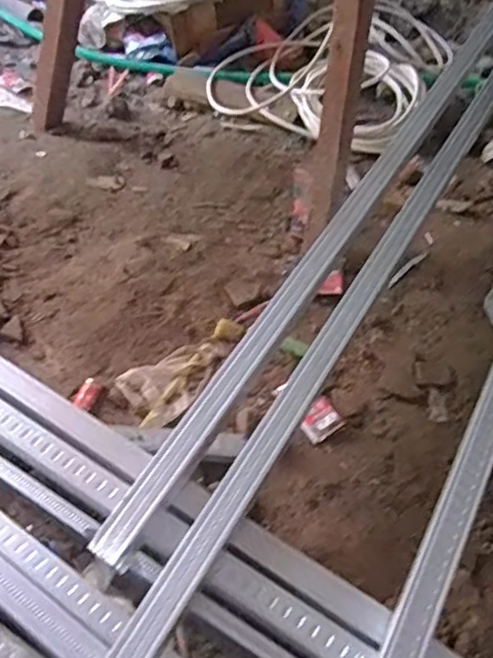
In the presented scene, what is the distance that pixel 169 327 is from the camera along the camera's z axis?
0.983 m

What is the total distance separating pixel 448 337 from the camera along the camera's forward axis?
1.020 m

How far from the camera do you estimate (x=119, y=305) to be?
3.272 feet

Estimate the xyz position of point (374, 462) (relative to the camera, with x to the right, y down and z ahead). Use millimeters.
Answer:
(171, 179, 852)

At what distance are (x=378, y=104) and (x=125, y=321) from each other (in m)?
0.827

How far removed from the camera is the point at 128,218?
1.125 metres

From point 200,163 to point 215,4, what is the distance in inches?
17.16

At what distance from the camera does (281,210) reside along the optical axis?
1.208 meters

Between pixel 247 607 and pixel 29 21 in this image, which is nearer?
pixel 247 607

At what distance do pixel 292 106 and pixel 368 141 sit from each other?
182mm

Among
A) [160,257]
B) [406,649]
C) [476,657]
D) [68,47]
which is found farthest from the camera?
[68,47]

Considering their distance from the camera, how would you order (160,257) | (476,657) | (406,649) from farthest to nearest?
(160,257) → (476,657) → (406,649)

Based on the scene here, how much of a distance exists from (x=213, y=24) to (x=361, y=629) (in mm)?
1328

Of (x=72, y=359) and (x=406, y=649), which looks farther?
(x=72, y=359)

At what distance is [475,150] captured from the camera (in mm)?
1364

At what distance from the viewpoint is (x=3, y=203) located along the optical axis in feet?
3.689

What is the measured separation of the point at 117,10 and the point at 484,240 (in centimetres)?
98.0

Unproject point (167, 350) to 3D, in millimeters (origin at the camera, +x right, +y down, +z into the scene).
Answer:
(-119, 32, 949)

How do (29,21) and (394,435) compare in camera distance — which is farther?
(29,21)

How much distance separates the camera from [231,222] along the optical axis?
117.3 cm

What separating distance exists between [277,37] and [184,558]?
1310mm

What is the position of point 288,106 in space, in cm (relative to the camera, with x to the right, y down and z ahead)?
(8.9, -47.5, 138.7)

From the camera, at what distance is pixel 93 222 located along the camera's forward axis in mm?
1117
